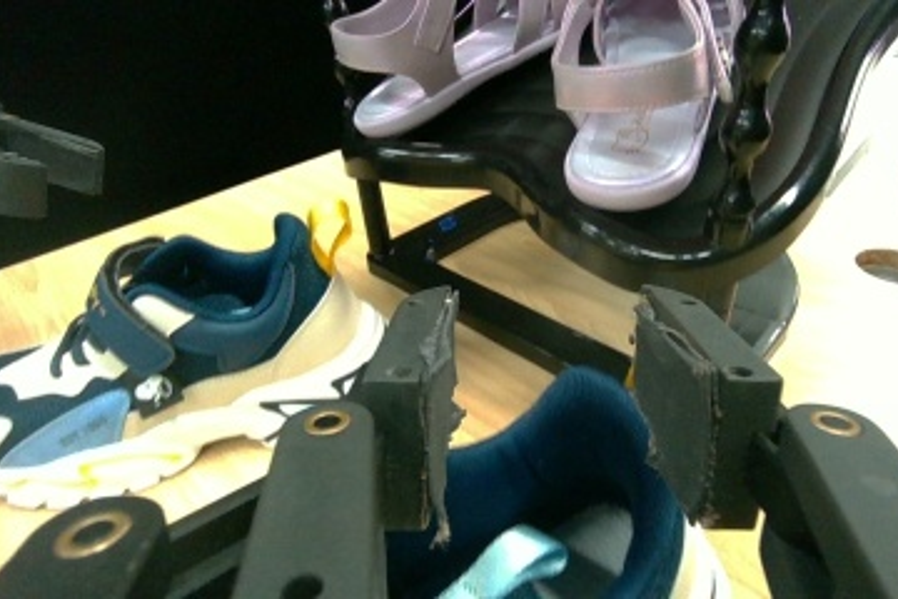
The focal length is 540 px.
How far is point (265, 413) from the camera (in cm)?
26.2
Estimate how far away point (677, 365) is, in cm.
8.2
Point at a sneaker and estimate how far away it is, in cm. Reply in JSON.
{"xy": [220, 335], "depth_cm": 23.3}
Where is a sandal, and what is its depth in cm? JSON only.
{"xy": [634, 98], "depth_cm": 18.2}
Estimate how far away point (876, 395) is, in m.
0.278
